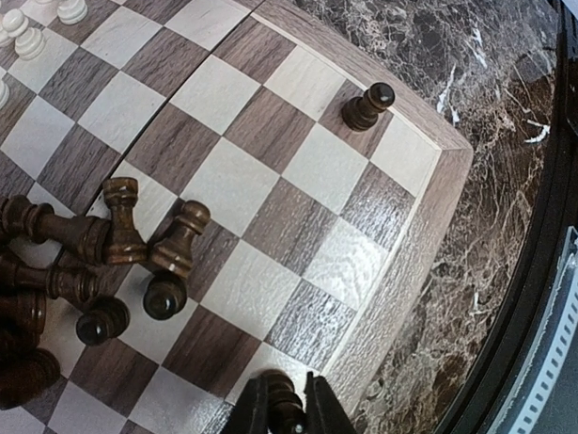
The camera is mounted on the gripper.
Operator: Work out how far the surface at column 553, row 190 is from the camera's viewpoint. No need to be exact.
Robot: about 217 millimetres
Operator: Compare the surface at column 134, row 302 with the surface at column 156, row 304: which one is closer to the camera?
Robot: the surface at column 156, row 304
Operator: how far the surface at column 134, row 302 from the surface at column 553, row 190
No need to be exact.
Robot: about 315 millimetres
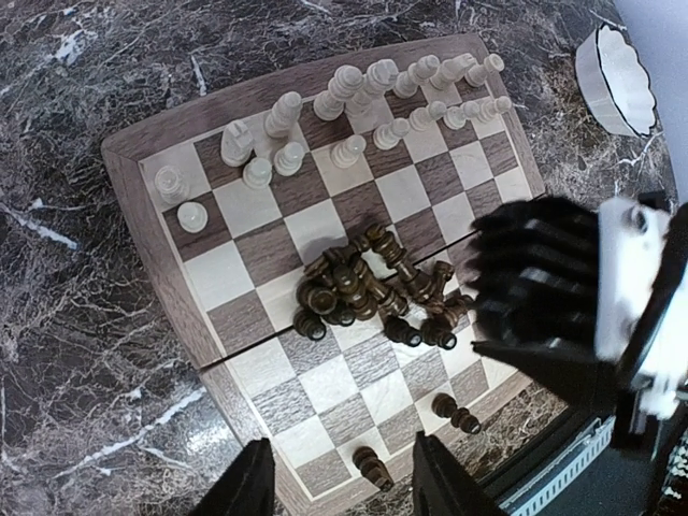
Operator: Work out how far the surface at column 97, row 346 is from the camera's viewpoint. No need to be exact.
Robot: about 198 millimetres
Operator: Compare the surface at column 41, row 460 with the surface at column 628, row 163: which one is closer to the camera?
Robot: the surface at column 41, row 460
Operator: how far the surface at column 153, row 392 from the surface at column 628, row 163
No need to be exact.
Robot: about 549 millimetres
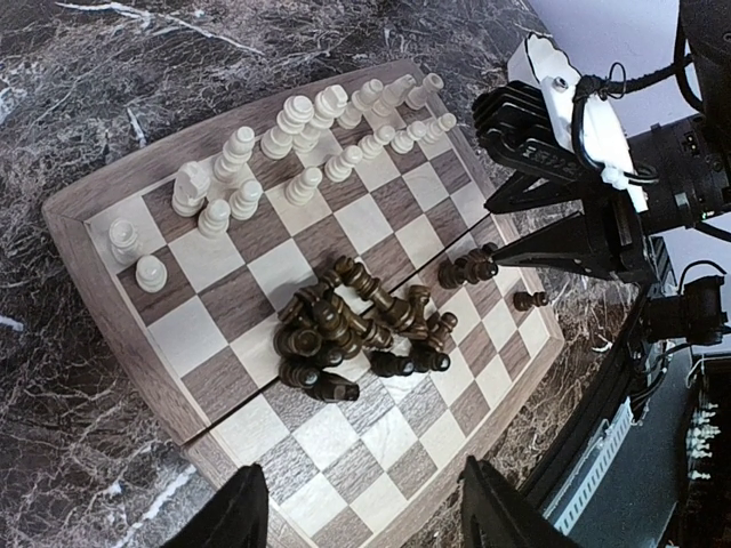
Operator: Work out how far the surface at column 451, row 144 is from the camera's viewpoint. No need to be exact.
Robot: about 289 millimetres
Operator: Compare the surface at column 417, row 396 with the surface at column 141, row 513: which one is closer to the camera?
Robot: the surface at column 141, row 513
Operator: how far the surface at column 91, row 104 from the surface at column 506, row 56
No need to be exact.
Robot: about 445 millimetres
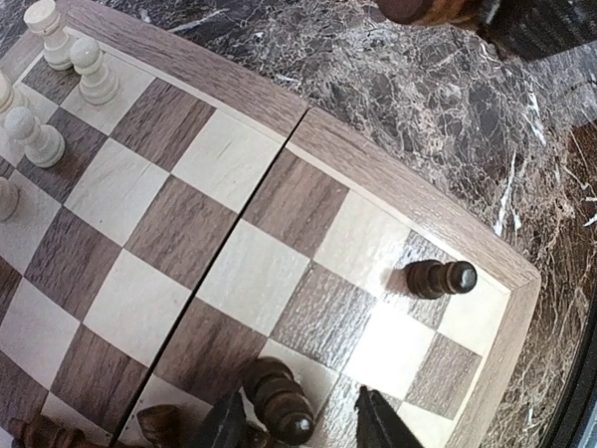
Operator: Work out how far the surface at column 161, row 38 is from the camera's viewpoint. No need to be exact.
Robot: about 123 millimetres
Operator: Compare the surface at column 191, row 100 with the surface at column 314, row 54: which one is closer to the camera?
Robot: the surface at column 191, row 100
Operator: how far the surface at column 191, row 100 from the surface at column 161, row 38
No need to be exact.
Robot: about 37 millimetres
